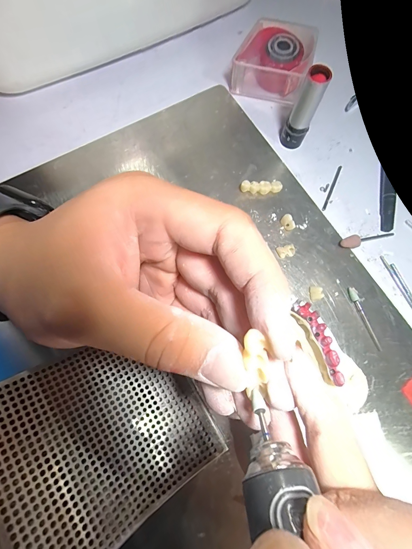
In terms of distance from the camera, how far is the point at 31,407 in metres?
0.143

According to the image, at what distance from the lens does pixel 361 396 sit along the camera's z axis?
0.429 feet

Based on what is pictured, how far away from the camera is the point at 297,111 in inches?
8.00

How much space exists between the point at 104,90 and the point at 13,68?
2.68 inches

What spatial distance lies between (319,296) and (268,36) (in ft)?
0.710

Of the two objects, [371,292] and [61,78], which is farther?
[61,78]

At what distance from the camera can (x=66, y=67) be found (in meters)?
0.236

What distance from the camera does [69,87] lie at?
0.249 meters

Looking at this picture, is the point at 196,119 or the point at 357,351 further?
the point at 196,119

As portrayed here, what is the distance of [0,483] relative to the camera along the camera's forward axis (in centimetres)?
12.0

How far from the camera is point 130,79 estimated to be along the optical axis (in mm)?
249

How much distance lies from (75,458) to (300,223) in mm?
208

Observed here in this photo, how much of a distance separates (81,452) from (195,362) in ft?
0.342

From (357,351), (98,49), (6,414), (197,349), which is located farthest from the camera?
(98,49)

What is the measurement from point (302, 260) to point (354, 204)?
67mm

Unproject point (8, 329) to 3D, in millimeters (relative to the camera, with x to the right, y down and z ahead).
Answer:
(-169, 47, 235)

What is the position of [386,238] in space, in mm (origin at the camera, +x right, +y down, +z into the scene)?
(139, -28, 212)

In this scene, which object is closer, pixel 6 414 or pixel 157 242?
pixel 157 242

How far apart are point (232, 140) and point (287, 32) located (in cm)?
9.6

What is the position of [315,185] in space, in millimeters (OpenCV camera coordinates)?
(90, -73, 224)

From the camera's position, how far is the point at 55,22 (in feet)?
0.665

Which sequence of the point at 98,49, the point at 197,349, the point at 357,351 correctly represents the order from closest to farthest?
1. the point at 197,349
2. the point at 357,351
3. the point at 98,49

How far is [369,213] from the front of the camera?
0.218 m
